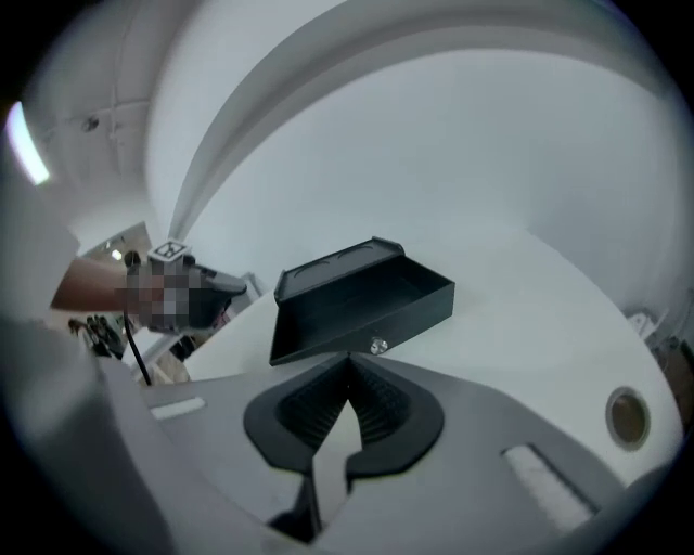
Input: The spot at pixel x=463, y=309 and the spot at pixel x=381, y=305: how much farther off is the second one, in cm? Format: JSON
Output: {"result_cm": 7.0}
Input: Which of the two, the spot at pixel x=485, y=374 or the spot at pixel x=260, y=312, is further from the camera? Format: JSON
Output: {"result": "spot at pixel x=260, y=312"}
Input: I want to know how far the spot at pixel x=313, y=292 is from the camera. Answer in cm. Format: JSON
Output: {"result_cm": 26.4}
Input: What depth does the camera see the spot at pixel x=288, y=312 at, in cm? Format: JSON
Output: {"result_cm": 26.3}
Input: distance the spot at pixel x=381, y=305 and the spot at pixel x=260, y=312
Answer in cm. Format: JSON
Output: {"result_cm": 30.2}
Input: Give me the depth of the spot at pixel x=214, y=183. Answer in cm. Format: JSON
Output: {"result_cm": 70.4}
